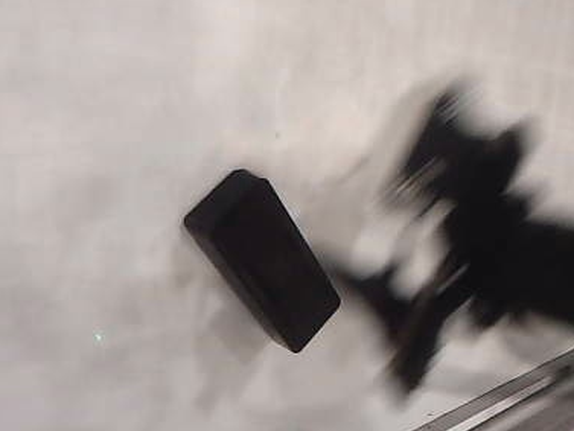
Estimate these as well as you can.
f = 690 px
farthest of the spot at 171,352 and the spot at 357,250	spot at 357,250
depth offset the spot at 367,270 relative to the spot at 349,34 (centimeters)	8.0
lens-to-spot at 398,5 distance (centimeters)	46.6
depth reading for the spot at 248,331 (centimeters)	47.2
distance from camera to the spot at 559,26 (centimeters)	59.6
